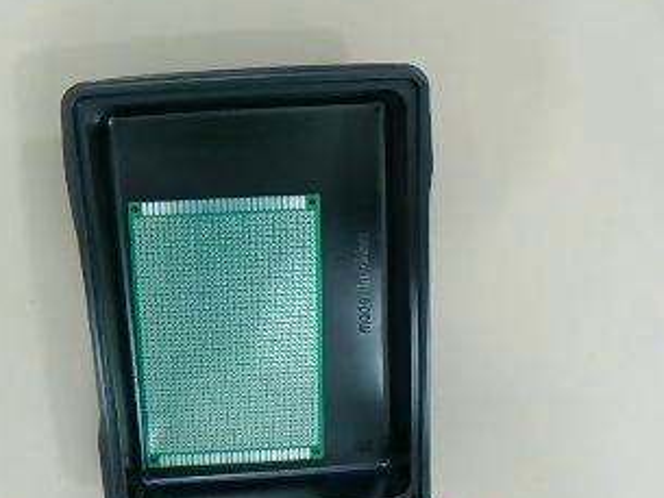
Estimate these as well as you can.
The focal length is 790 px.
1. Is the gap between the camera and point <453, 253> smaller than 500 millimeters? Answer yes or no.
yes
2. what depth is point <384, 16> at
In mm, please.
318 millimeters, roughly.
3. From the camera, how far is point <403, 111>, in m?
It's about 0.295 meters away.
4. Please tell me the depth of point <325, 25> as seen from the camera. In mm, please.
That's 315 millimeters.
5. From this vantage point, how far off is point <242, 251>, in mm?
Around 321 millimeters.
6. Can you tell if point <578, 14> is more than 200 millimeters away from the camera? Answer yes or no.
yes
